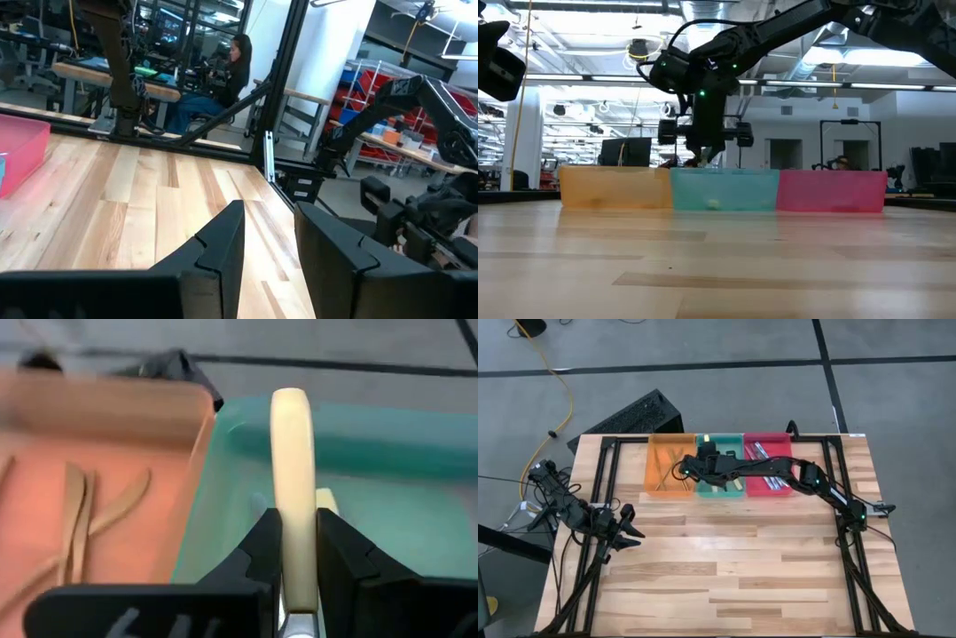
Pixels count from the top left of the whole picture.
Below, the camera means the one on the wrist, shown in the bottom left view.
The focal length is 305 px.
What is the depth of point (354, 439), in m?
0.216
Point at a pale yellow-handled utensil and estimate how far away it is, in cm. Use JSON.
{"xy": [293, 470], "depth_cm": 9.9}
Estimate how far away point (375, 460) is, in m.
0.232
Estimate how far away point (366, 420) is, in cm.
21.1
